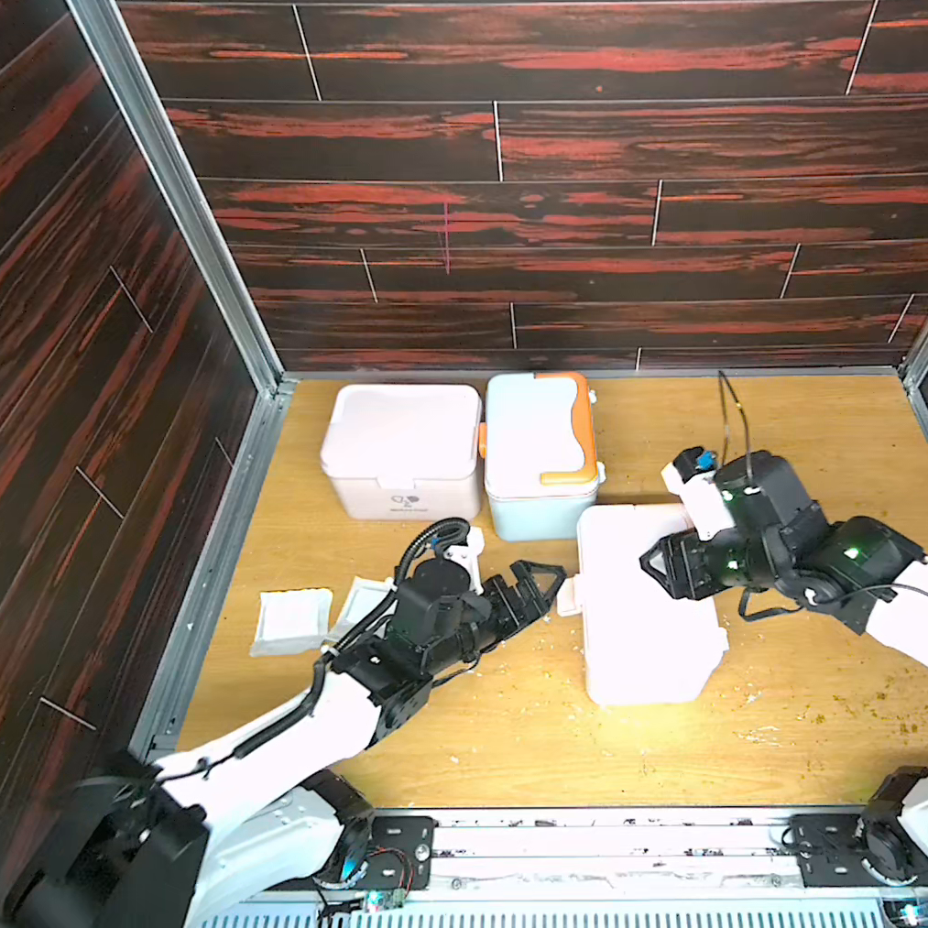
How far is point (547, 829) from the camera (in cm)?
78.8
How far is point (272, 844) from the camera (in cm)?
56.2
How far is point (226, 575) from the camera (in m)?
0.995
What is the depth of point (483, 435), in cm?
95.9
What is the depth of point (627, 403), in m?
1.179
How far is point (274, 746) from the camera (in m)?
0.504
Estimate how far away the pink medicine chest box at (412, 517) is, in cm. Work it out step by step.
Edges: (349, 518), (476, 516)
True size: about 19.1 cm
Size in the image = sqrt((476 - 349)^2 + (518 - 516)^2) = 127 px
Focal length: about 670 px
Depth = focal length * true size / size in the image = 670 * 19.1 / 127 = 100.8 cm
